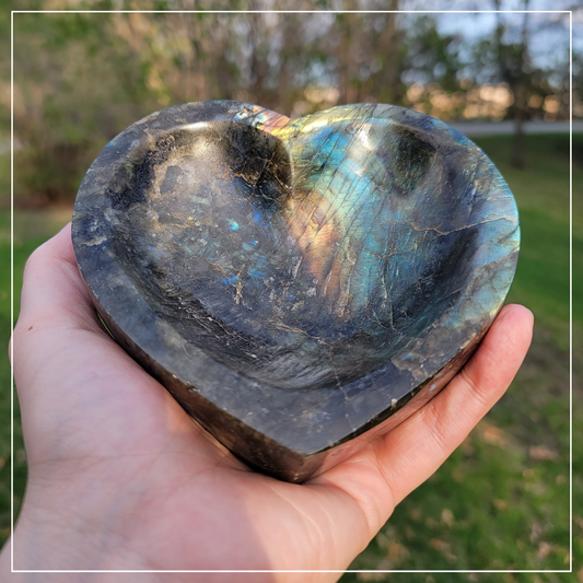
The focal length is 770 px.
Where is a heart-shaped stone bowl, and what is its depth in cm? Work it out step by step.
Pixel: (296, 269)
Endpoints: (77, 249), (510, 282)
Size in the image = sqrt((510 - 77)**2 + (282 - 249)**2) = 434 px
Actual size ~ 11.0 cm
Distance = focal length * actual size / size in the image = 770 * 11.0 / 434 = 19.5 cm
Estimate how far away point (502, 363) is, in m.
0.188
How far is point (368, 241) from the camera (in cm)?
20.2
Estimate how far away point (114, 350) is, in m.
0.182
